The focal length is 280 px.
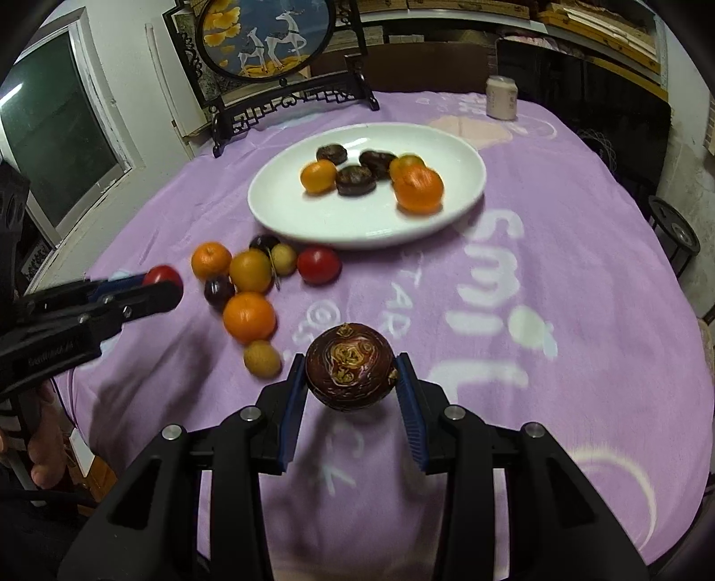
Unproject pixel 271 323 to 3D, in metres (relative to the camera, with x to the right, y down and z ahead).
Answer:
(-0.058, 0.022, 0.188)

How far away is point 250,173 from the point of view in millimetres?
382

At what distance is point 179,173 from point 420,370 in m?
0.66

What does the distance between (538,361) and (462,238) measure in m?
0.12

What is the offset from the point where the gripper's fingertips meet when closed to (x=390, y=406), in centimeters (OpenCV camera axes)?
(2.0, 3.0, 2.1)

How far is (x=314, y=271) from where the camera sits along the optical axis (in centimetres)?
20.5

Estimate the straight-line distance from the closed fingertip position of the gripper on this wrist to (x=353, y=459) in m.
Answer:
0.06

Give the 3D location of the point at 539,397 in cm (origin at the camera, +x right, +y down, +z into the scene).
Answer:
(11.1, 6.4, 12.9)

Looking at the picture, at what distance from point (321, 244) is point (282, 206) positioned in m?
0.11

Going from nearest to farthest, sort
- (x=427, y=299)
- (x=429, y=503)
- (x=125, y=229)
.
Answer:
(x=429, y=503), (x=427, y=299), (x=125, y=229)

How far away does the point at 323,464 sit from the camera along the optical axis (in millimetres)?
133

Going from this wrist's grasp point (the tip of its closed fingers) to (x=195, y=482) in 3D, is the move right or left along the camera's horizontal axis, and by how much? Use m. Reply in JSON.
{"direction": "left", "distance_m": 0.048}

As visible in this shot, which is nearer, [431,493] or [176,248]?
[431,493]

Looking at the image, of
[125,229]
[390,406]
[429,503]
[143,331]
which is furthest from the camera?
[125,229]

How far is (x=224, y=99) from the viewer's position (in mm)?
1146

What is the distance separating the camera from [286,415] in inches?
3.08

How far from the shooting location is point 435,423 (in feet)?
0.24

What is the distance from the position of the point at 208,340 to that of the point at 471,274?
8.49 inches

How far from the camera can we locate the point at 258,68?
1.412 feet

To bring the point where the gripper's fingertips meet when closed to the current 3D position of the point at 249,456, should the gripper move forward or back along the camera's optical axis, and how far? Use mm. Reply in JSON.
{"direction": "back", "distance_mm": 70}

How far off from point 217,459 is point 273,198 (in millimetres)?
282

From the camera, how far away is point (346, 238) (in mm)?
195

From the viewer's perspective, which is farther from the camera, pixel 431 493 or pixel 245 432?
pixel 431 493

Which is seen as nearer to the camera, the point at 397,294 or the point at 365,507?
the point at 365,507

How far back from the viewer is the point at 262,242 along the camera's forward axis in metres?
0.23

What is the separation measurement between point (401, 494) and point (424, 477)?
15 millimetres

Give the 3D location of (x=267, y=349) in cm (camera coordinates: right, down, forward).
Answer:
(-5.6, 3.7, 16.9)
